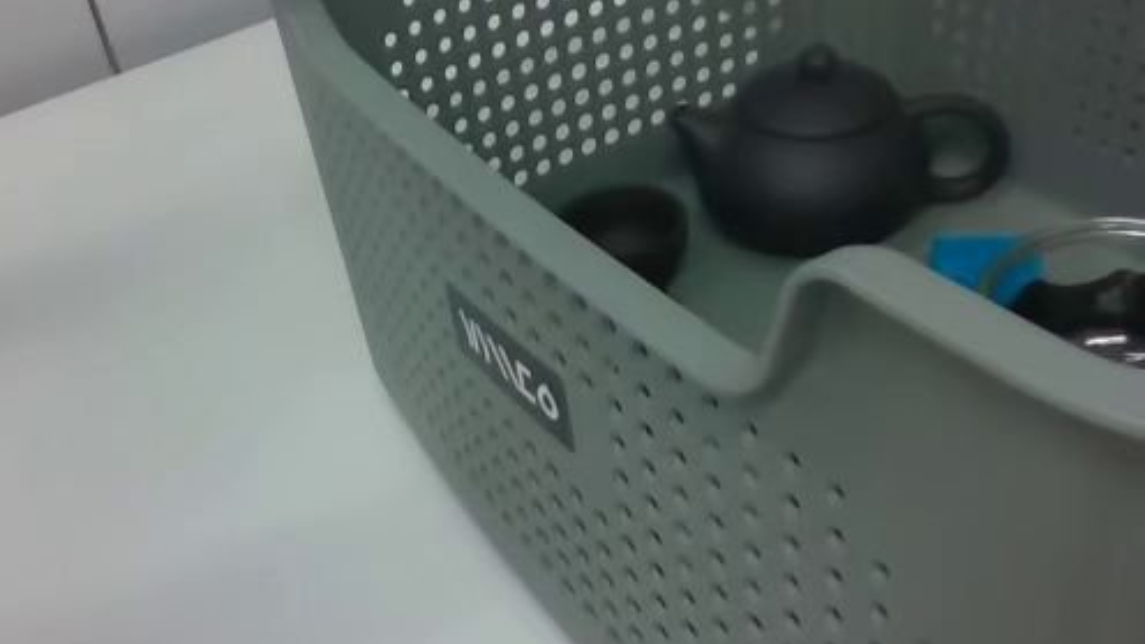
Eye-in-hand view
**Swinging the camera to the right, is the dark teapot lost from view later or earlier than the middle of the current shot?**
later

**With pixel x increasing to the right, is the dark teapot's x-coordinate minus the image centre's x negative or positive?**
positive

